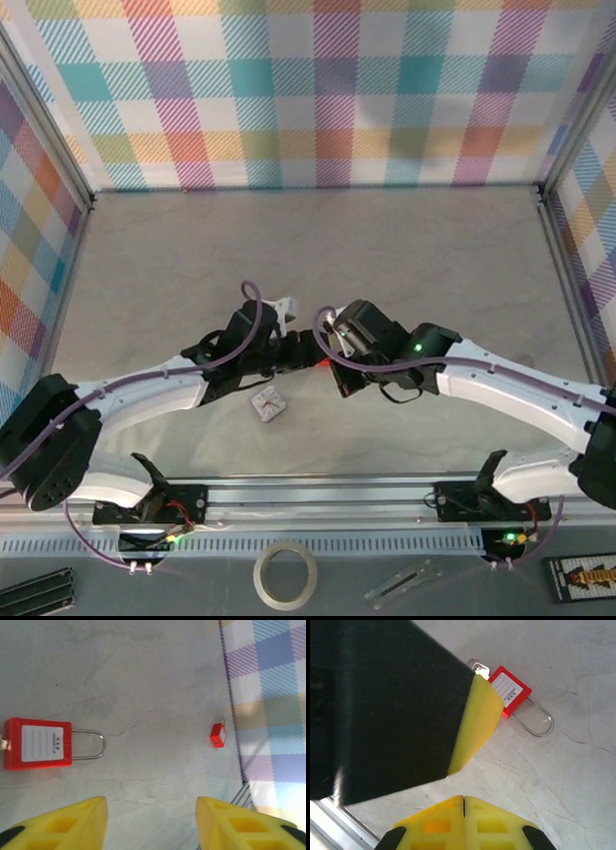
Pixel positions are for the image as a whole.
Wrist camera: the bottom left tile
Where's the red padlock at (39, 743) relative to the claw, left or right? My answer: left.
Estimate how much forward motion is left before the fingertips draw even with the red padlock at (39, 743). Estimated 0.059 metres.
